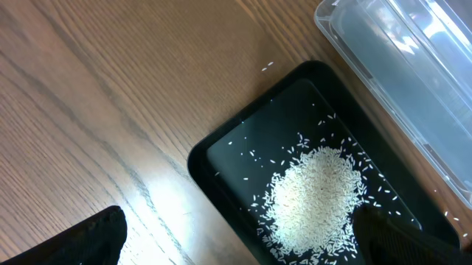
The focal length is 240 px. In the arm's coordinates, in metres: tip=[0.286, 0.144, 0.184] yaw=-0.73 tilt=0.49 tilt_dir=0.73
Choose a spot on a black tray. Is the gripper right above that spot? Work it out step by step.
Black tray: pixel (310, 96)
Where the gripper would land: (227, 166)
Offset right in the picture ~ 0.100 m
Offset up in the picture ~ 0.086 m
Picture right, in the arm's axes = (cos(yaw), sin(yaw)) = (cos(-0.73), sin(-0.73)) = (0.745, -0.667)
Picture up, in the arm's axes = (-sin(yaw), cos(yaw)) = (0.667, 0.745)
Move = offset right * picture right + offset up * picture up = 0.100 * (0.745, -0.667) + 0.086 * (0.667, 0.745) = (0.132, -0.003) m
New position = tip + move = (0.286, 0.144) + (0.132, -0.003) = (0.418, 0.141) m
Length of the move = sqrt(0.132**2 + (-0.003)**2) = 0.132 m
Lined up (within 0.02 m)? 0.132 >= 0.02, so no
